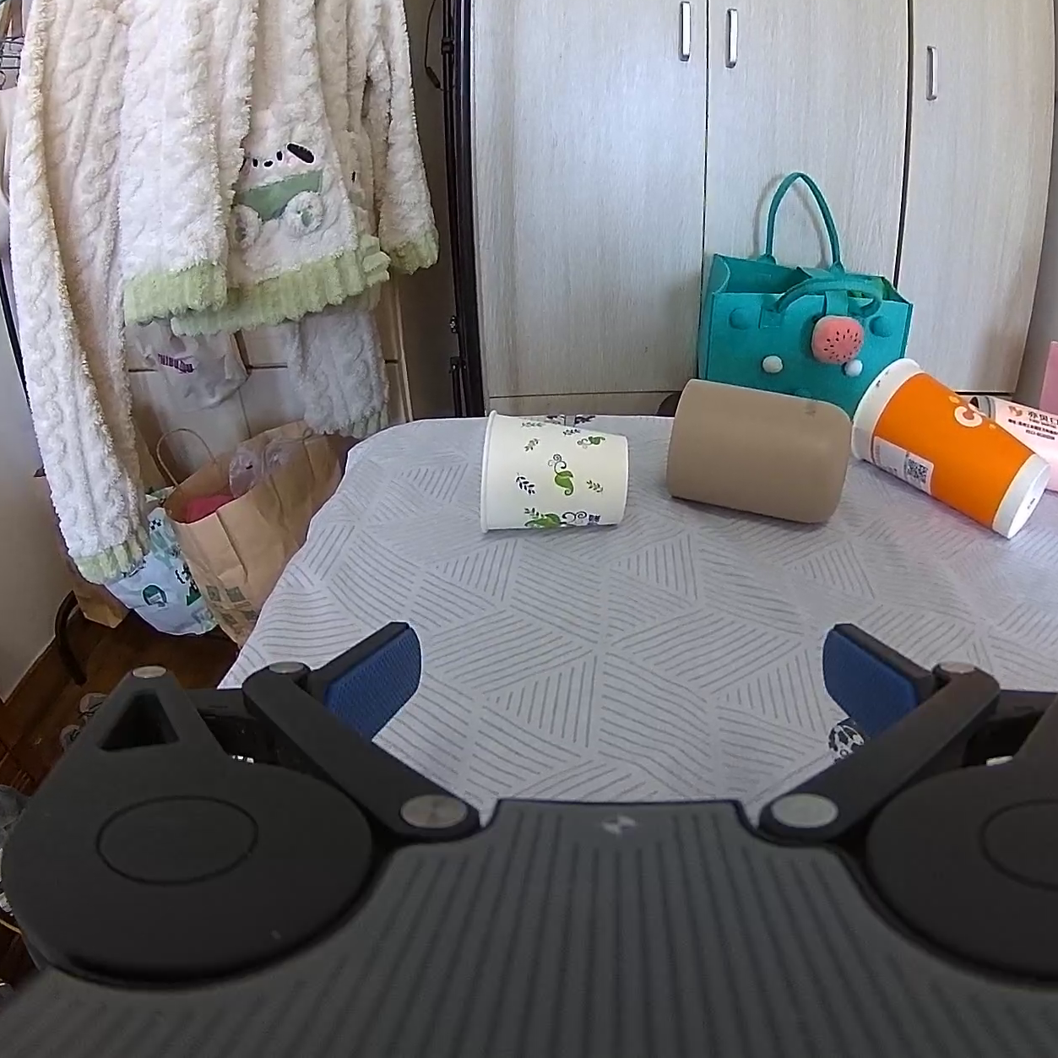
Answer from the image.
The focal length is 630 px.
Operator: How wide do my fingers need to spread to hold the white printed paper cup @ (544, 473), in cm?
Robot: about 8.0 cm
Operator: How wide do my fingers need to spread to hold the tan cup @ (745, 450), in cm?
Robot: about 7.3 cm
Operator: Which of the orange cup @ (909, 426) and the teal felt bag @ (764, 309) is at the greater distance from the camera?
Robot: the teal felt bag
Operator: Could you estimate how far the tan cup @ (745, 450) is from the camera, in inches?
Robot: about 14.3 in
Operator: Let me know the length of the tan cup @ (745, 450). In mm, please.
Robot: about 105 mm
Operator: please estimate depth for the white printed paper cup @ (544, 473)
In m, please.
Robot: about 0.344 m
